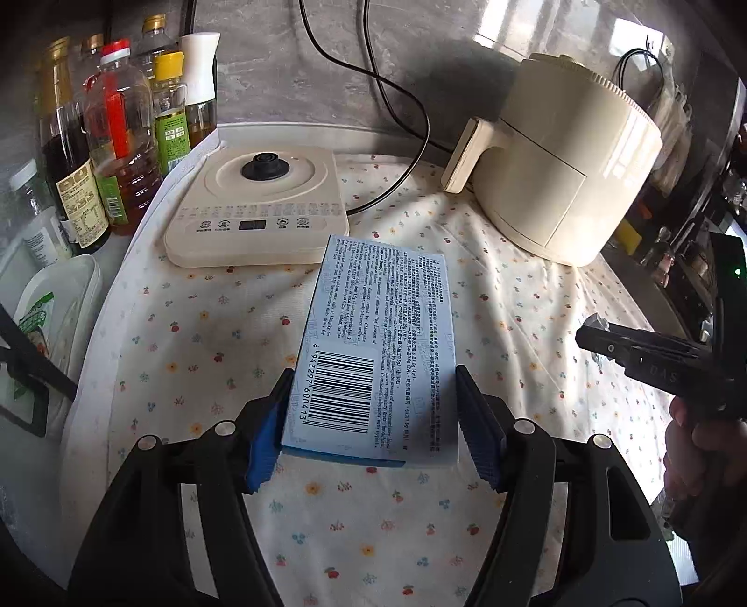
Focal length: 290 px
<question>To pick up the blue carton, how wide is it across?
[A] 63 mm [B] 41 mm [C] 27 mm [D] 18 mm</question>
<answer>[A]</answer>
